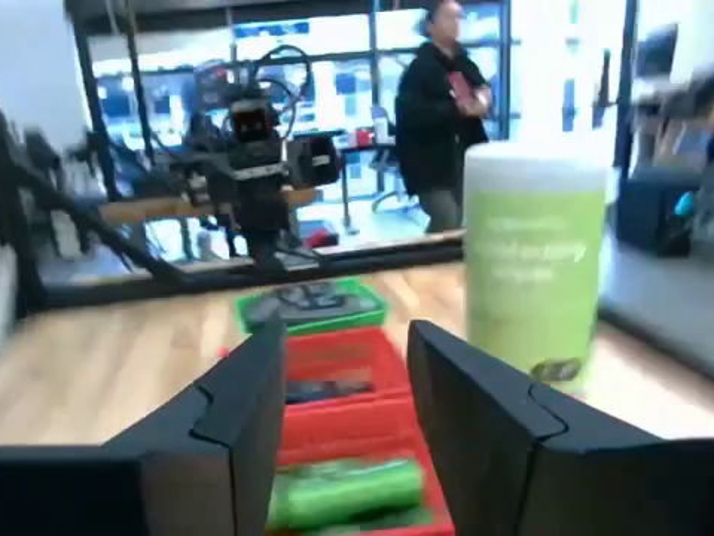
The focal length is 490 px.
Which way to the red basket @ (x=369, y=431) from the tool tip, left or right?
right
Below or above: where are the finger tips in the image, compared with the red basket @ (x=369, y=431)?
above
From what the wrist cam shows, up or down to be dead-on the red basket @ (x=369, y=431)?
down
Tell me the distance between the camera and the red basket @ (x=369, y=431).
33.7 cm
